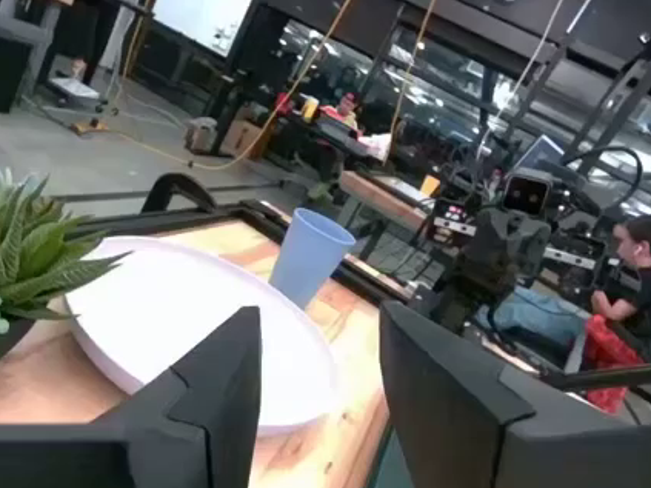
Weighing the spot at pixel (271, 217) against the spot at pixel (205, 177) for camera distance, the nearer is the spot at pixel (271, 217).
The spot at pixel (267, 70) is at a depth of 4497 millimetres.
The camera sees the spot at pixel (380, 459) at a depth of 405 millimetres.
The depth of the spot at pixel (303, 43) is 4440 millimetres.
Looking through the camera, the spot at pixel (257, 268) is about 664 millimetres away.
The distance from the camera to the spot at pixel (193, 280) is 517 millimetres.
